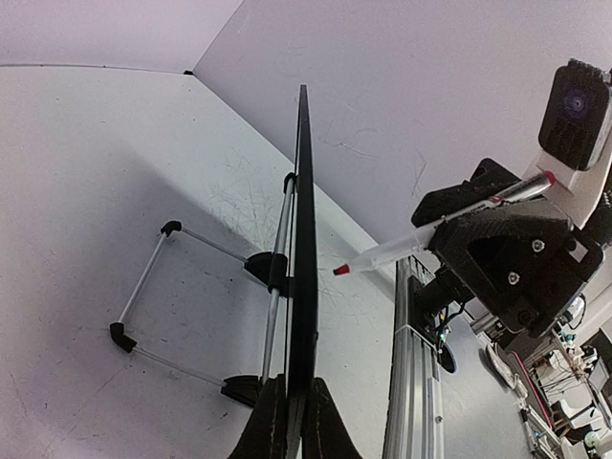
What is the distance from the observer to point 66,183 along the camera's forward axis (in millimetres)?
276

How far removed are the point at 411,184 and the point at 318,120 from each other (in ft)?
0.88

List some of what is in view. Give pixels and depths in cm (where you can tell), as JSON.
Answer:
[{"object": "wire stand", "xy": [143, 277]}, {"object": "red-tipped marker", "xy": [421, 234], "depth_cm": 12.1}]

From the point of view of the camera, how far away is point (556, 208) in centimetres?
12.8

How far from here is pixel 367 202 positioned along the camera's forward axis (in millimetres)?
776

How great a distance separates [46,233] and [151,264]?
0.11 m

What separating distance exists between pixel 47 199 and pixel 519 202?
36.3 cm

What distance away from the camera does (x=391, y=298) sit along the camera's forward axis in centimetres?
59.9

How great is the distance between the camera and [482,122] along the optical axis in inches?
25.50

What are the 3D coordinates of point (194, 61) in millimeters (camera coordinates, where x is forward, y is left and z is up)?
(774, 278, 435)

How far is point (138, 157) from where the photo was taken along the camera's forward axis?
388 mm

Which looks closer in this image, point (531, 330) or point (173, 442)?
point (531, 330)

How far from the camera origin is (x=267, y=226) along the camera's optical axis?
487 millimetres

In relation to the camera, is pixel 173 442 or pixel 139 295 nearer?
pixel 173 442

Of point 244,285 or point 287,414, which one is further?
point 244,285

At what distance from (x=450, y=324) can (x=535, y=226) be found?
2.244ft

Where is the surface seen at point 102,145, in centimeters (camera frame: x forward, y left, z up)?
(35.4, 24.6, 9.8)

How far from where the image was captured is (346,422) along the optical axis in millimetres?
302
